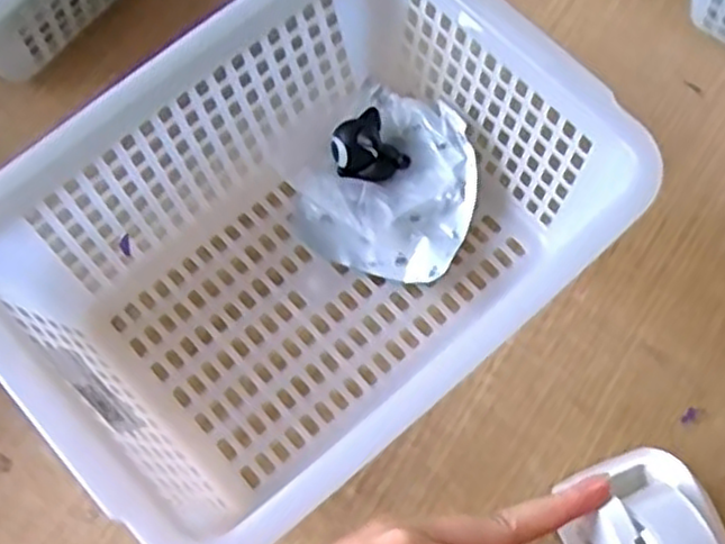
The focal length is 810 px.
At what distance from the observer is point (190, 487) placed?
34.6 centimetres

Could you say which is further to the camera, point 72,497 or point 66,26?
point 66,26

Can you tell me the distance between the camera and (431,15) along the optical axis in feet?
1.33

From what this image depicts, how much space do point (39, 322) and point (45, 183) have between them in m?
0.06

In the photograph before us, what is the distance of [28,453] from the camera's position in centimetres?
39.2

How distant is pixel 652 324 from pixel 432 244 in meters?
0.12

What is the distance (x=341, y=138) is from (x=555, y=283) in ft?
0.49

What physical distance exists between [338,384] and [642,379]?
0.15 meters

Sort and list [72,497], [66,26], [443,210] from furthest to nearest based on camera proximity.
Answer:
[66,26] → [443,210] → [72,497]

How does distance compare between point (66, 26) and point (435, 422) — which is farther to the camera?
point (66, 26)

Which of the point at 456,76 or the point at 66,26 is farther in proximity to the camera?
the point at 66,26

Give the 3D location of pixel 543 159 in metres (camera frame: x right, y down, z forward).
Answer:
(0.087, -0.053, 0.395)

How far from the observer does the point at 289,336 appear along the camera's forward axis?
40.3 centimetres

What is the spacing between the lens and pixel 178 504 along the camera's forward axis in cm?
31.4

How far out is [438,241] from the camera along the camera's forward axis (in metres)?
0.41

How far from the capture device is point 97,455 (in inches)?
11.87

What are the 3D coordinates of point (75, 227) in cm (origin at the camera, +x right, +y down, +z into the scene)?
(-13.4, -1.9, 38.8)

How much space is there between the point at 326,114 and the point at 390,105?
1.38 inches

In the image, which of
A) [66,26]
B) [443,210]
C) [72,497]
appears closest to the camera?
[72,497]

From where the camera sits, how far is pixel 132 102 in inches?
14.50

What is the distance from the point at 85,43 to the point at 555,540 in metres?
0.38

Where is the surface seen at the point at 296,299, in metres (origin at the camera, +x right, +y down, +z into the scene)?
(-0.033, 0.015, 0.412)

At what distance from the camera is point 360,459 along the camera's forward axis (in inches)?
11.62
